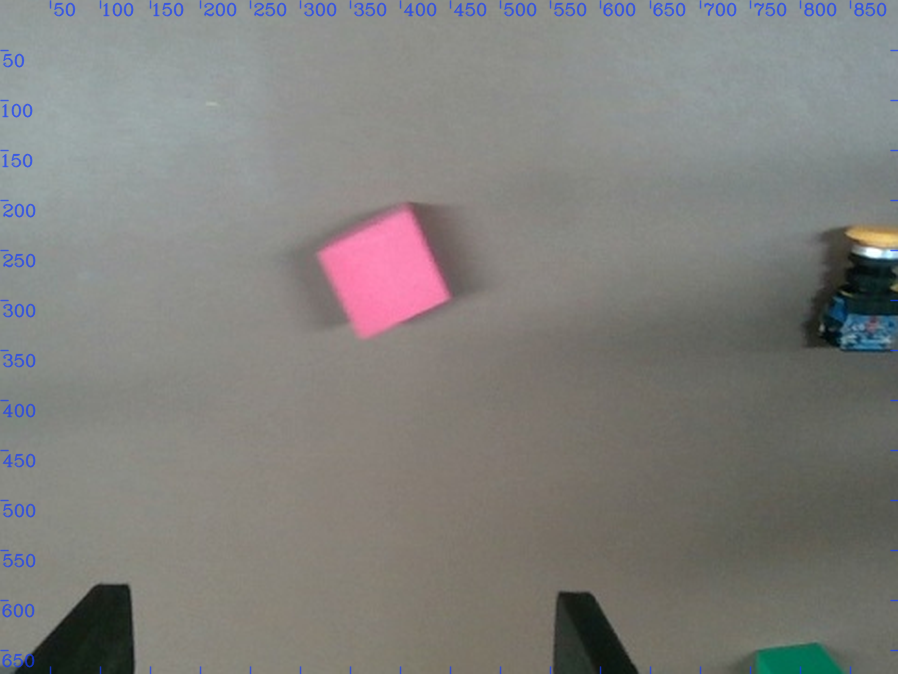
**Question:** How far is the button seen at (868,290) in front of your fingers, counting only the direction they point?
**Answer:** 30.1 centimeters

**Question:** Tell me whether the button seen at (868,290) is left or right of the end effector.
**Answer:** Right

